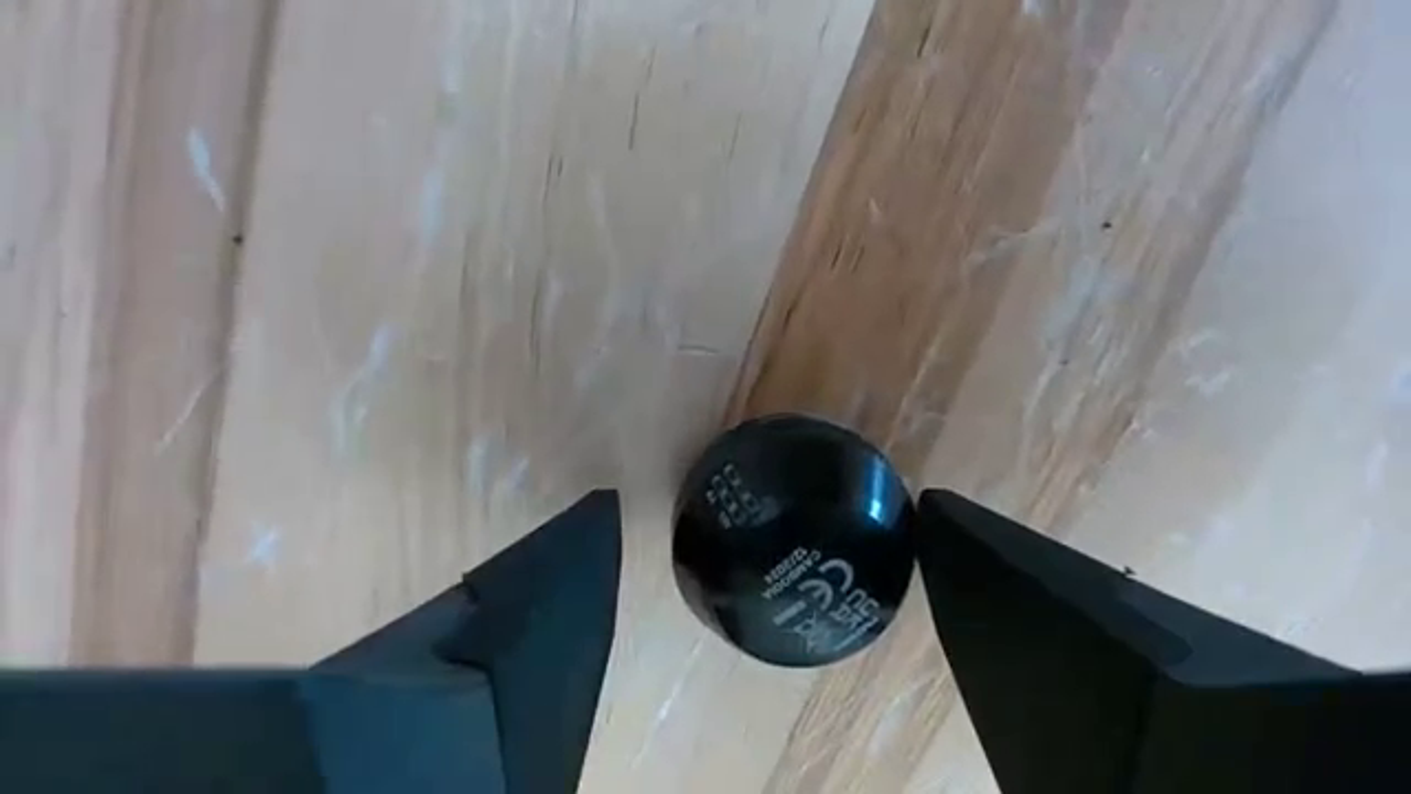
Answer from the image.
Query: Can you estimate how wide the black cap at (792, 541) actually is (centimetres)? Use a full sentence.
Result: Measured across, the black cap at (792, 541) comes to 3.4 cm.
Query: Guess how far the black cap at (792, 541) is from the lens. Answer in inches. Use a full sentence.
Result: Seen from the camera, the black cap at (792, 541) lies at a depth of 3.7 in.
